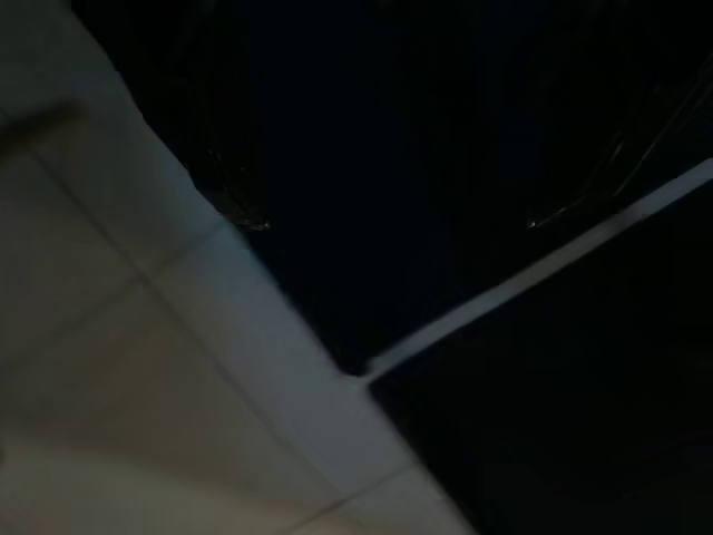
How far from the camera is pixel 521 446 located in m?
0.85

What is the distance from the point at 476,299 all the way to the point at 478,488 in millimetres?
415

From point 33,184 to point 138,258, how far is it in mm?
217

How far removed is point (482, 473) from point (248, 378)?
49.4 cm

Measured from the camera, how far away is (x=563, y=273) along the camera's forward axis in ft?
2.41

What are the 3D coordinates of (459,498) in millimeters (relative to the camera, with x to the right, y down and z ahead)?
(204, 451, 896)

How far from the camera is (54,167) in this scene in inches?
28.84

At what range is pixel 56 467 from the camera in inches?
33.96

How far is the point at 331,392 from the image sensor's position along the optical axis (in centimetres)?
80.3

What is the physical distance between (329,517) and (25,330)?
0.68 metres

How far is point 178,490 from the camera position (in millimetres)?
879

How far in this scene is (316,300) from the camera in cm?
74.6

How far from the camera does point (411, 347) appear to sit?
773 millimetres

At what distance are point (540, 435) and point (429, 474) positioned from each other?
0.746 feet

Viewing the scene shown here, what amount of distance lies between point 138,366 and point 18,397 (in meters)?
0.25

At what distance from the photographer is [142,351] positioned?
78.8 cm

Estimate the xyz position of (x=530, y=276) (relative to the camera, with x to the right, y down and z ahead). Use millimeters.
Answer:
(285, 0, 734)

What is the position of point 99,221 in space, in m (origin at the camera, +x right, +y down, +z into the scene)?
(-0.439, -0.095, 0.741)
